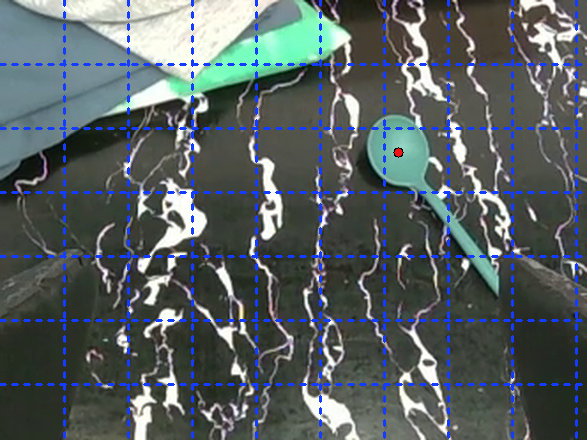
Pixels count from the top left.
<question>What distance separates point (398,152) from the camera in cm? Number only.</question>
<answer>43.1</answer>
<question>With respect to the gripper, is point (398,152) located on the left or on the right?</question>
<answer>right</answer>
